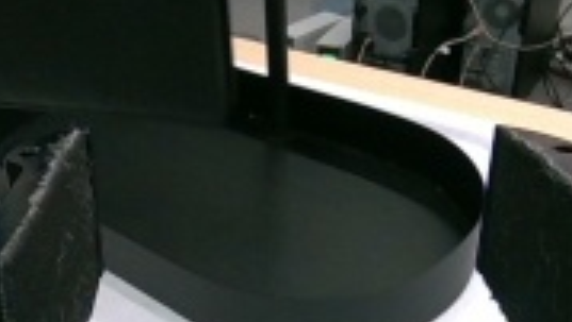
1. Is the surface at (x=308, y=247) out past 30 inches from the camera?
no
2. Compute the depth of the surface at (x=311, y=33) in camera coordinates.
About 195.0 centimeters from the camera.
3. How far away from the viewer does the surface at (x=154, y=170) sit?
I'd estimate 38.8 centimeters.
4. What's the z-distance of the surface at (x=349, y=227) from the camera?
Roughly 33.5 centimeters from the viewpoint.
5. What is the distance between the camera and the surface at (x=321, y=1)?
It's 263.9 centimeters away.
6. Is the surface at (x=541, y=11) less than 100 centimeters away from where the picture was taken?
no
